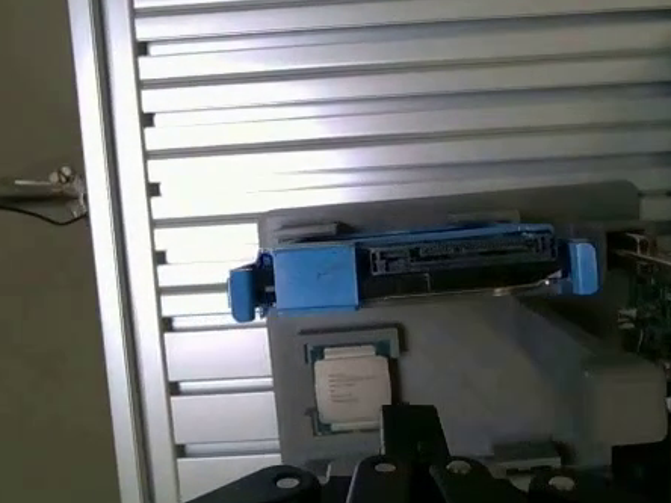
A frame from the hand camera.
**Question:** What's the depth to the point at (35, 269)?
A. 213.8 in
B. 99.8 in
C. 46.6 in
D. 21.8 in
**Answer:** C

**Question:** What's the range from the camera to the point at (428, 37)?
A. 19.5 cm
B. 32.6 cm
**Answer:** B

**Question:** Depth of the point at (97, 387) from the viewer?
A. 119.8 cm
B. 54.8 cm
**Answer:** A

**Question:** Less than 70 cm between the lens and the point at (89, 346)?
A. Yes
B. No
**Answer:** B

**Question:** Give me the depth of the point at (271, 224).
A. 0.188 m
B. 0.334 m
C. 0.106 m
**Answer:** B

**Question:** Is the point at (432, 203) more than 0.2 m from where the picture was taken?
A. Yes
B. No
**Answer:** A

